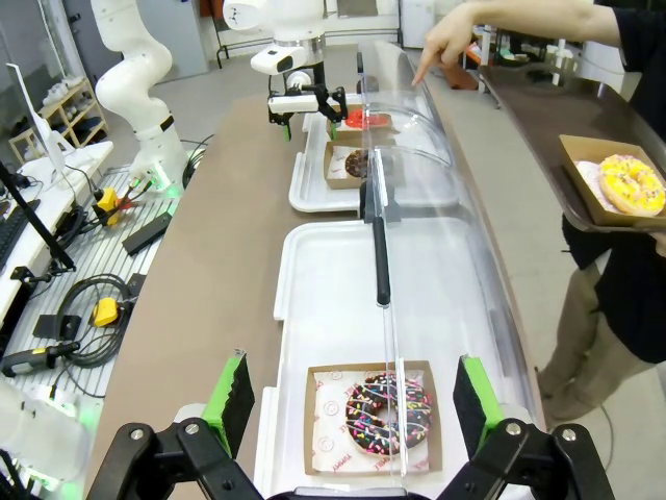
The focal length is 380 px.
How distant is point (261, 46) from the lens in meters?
3.939

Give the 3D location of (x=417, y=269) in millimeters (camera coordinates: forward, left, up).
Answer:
(551, -124, -16)

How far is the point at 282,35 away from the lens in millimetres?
540

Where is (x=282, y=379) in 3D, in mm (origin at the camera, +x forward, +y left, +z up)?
(441, 63, -147)

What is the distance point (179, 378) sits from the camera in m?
0.471

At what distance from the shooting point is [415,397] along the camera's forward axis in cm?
38.8

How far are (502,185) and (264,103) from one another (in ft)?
5.107

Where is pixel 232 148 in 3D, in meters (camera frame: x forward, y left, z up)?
(0.852, 0.243, 0.263)

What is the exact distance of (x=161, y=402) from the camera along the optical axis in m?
0.448

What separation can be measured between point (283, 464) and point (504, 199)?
1937mm

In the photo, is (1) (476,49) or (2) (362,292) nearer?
(2) (362,292)

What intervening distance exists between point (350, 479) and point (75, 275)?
861mm

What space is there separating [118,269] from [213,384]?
54.0 centimetres

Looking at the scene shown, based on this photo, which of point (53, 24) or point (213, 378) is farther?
point (53, 24)

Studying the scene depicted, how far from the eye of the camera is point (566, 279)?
1.539 metres

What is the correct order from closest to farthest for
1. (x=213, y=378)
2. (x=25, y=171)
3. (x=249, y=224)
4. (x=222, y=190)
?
(x=213, y=378) → (x=249, y=224) → (x=222, y=190) → (x=25, y=171)

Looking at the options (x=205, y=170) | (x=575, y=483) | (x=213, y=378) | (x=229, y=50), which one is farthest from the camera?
(x=229, y=50)

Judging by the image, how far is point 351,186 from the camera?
0.682 meters

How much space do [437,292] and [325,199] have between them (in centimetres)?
27.1

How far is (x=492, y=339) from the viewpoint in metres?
0.446

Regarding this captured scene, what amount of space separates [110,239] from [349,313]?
2.470ft

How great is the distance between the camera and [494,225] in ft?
5.958
